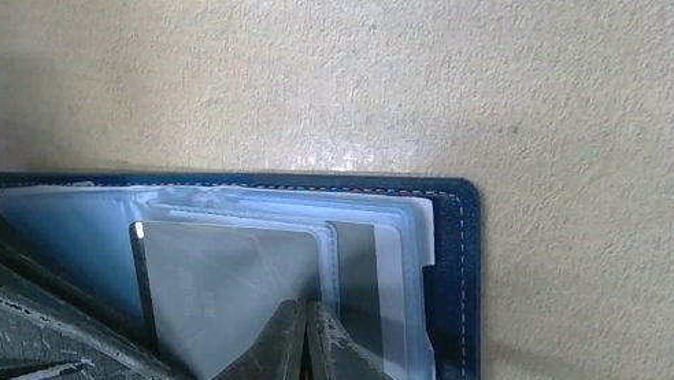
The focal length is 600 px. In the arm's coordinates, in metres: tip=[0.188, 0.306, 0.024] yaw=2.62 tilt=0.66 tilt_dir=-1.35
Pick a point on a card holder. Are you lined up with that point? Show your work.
Card holder: pixel (451, 276)
Spot straight below the gripper: (333, 297)
Error right in the image ~ 0.033 m
Error up in the image ~ 0.014 m
Image right, in the arm's axes = (cos(yaw), sin(yaw)) = (cos(2.62), sin(2.62)) = (-0.867, 0.498)
Image up, in the arm's axes = (-sin(yaw), cos(yaw)) = (-0.498, -0.867)
Move = error right * image right + error up * image up = 0.033 * (-0.867, 0.498) + 0.014 * (-0.498, -0.867) = (-0.036, 0.004) m
Target = tip + move = (0.188, 0.306) + (-0.036, 0.004) = (0.152, 0.310) m
Distance to move = sqrt((-0.036)**2 + 0.004**2) = 0.036 m
Lined up (within 0.02 m)? 0.036 >= 0.02, so no
